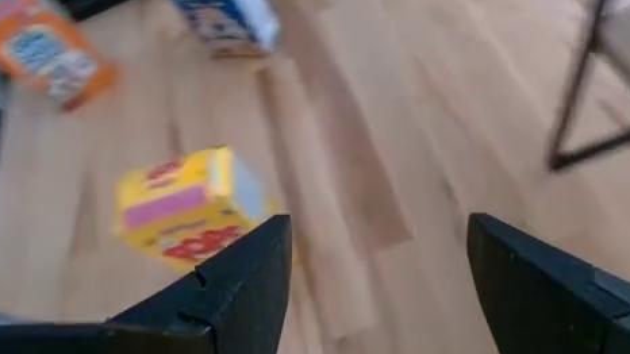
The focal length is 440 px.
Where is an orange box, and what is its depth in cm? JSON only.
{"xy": [27, 38], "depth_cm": 43.4}
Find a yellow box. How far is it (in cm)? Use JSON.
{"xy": [192, 201], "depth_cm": 24.9}
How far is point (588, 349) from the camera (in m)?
0.060
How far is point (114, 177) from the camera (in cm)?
44.0
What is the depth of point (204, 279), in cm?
7.1
